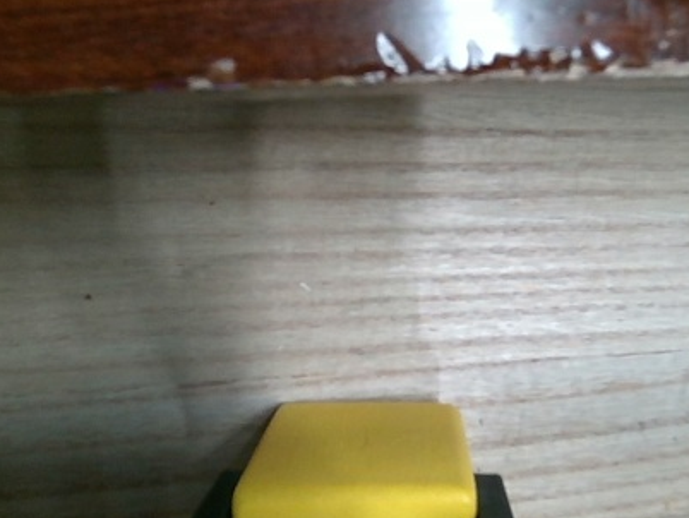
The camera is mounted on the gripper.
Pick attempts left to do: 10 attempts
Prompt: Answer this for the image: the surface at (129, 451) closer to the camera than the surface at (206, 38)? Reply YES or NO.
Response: NO

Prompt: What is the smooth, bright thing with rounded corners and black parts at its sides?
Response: A yellow pad, probably the gripper's.

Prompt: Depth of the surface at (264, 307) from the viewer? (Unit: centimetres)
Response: By my estimate, the surface at (264, 307) is 18.0 cm from the camera.

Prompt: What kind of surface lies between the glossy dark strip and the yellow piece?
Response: A pale surface with a wood-grain pattern lies between them.

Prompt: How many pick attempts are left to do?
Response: There are 10 attempts left to do.

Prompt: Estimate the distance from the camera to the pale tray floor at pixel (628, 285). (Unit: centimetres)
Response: Looking through the camera, the pale tray floor at pixel (628, 285) is about 18.8 cm away.

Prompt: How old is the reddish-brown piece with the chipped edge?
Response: Can't tell from the photo.

